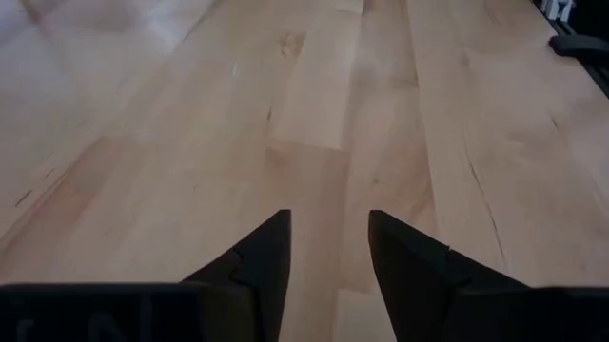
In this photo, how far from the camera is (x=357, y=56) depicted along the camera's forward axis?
25.0cm

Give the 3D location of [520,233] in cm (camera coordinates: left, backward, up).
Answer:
(-10.8, -15.4, -3.0)

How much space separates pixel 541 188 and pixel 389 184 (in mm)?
91

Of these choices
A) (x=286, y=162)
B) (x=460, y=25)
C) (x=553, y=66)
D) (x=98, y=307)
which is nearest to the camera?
(x=98, y=307)

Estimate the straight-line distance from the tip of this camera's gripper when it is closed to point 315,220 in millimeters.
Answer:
37

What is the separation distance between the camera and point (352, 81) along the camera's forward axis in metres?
0.227

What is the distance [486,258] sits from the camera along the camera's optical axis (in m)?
0.142

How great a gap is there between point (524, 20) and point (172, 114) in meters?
0.369

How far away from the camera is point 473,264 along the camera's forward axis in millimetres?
67

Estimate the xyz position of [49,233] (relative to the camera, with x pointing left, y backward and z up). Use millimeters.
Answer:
(106, -126, -25)

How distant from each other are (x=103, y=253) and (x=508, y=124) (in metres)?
0.247

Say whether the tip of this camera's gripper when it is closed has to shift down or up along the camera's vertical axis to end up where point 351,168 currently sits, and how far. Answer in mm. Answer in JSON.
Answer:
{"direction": "up", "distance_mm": 22}

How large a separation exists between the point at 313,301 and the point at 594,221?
0.522 ft

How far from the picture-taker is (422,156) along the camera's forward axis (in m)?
0.184

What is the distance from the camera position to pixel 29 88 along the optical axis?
19.2 cm

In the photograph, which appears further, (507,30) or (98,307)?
(507,30)

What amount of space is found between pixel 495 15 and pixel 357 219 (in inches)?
12.64

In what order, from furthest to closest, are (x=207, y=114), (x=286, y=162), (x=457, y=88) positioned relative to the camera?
(x=457, y=88), (x=207, y=114), (x=286, y=162)

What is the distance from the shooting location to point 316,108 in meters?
0.203

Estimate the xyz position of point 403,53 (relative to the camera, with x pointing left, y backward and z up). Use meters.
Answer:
(-0.082, -0.260, 0.102)

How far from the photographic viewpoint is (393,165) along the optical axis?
0.176 metres

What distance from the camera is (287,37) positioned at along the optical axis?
26.1 cm

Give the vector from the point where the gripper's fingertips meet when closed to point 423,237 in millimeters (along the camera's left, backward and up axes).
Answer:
(-21, 28, 2)

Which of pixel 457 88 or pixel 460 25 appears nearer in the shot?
pixel 457 88

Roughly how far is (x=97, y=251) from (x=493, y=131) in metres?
0.232

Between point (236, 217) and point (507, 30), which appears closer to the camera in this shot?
point (236, 217)

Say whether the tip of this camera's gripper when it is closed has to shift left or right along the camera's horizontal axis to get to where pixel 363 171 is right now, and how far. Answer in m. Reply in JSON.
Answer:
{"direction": "right", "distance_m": 0.021}
